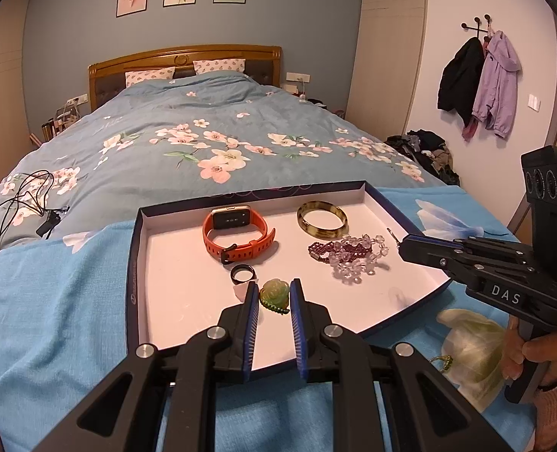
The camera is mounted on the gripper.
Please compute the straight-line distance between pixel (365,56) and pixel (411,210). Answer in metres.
approx. 2.421 metres
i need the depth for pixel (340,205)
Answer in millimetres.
approx. 316 millimetres
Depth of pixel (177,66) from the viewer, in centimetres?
approx. 153.2 centimetres
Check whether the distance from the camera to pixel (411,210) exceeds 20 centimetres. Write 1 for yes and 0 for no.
1
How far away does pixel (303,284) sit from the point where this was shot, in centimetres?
approx. 20.9 centimetres
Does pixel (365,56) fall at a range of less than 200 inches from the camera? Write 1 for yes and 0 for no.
1
